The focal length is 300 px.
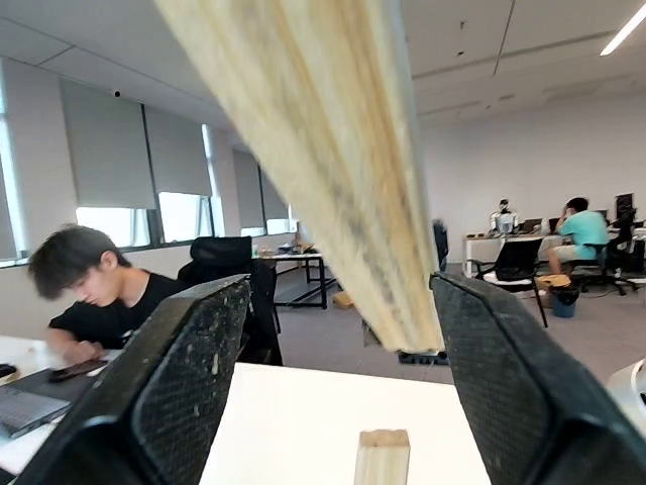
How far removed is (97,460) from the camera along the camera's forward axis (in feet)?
0.148

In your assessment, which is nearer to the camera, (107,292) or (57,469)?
(57,469)

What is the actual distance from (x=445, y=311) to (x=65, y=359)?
3.740 ft

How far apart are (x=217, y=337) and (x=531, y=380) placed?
67mm

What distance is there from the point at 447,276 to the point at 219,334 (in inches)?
2.61

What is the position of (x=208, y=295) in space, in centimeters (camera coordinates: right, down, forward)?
(-3.0, 0.8, 7.5)

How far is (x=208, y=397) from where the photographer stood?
70 mm

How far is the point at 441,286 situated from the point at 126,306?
107.8 cm

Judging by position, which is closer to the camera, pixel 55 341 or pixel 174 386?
pixel 174 386

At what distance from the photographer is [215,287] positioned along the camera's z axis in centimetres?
8.4

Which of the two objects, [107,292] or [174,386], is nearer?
[174,386]

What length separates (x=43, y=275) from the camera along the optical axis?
80.0 centimetres

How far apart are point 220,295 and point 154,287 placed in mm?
1021

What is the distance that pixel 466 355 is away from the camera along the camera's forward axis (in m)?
0.076

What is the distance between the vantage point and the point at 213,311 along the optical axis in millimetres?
74

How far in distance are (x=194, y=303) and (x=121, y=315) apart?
107.3cm

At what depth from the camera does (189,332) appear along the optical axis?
0.207ft

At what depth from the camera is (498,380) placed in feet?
0.201

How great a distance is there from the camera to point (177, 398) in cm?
5.8

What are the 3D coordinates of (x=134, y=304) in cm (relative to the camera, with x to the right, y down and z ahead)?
(-59.8, 13.0, 93.3)

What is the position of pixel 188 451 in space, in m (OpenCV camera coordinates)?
(-0.029, 0.038, 0.062)
